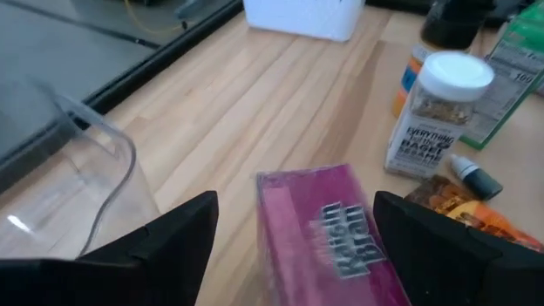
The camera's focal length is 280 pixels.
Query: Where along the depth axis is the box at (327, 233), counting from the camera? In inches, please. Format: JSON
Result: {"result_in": 4.3}
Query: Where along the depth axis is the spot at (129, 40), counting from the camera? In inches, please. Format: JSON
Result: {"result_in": 84.7}
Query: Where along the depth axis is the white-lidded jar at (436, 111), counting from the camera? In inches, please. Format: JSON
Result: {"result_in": 8.1}
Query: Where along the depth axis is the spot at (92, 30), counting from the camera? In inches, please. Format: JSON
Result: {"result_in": 89.0}
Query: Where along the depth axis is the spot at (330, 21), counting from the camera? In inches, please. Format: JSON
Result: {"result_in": 16.1}
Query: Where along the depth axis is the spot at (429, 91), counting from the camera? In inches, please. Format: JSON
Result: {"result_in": 7.9}
